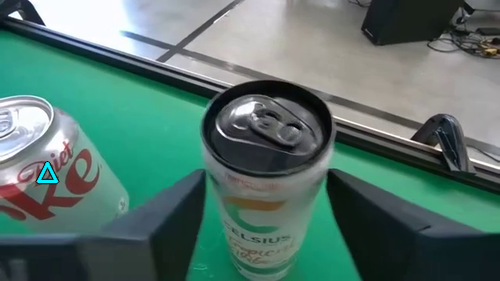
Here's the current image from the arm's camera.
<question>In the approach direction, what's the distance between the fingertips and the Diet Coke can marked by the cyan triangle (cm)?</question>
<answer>approximately 3.6 cm</answer>
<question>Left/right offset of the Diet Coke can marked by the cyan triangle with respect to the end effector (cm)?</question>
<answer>left 12.9 cm</answer>
